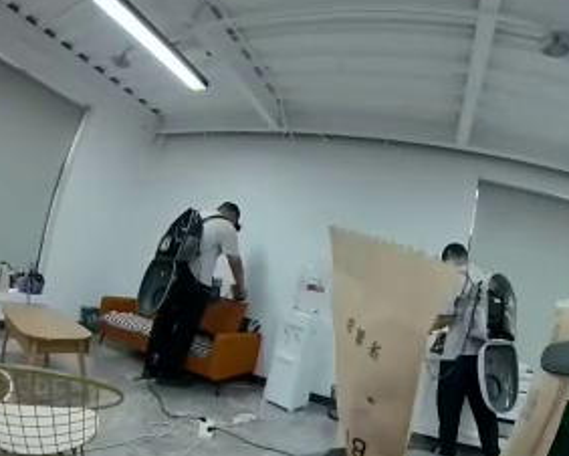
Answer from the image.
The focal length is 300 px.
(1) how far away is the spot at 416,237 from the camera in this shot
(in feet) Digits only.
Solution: 9.2
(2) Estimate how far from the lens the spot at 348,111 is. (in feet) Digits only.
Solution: 10.7
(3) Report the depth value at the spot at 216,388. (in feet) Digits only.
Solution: 8.5
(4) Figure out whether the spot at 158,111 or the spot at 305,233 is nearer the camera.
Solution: spot at 305,233
